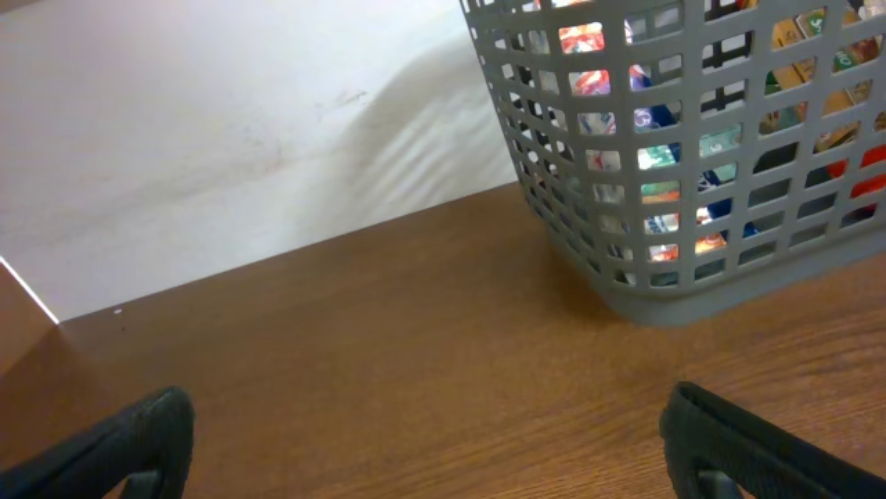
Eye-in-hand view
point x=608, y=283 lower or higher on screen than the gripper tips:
higher
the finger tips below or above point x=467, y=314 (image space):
below
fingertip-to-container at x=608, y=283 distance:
26.5 cm
